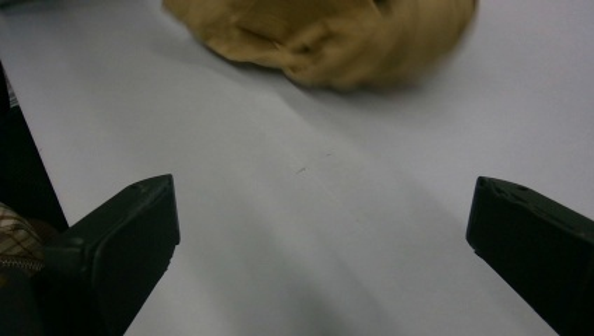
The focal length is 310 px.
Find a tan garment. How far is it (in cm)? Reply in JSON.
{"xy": [341, 44], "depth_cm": 18.7}
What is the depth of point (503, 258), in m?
0.08
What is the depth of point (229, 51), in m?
0.23
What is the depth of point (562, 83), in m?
0.21
